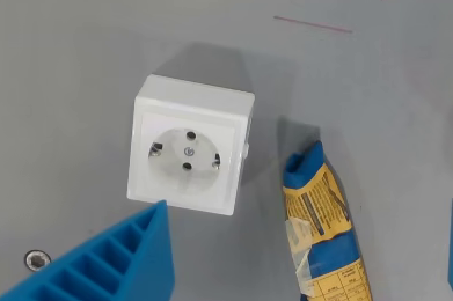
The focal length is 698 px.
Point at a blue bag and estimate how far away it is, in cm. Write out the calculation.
Pixel: (330, 271)
Edge pixels: (294, 262), (358, 247)
Size in the image = sqrt((358 - 294)**2 + (262 - 247)**2) = 66 px
True size ~ 4.2 cm
Distance from the camera = focal length * true size / size in the image = 698 * 4.2 / 66 = 44.4 cm
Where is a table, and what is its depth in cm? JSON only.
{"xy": [51, 33], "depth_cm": 40.1}
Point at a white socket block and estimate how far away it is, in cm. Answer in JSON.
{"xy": [190, 142], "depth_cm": 39.8}
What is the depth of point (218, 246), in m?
0.464
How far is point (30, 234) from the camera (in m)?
0.459
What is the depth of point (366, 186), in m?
0.447
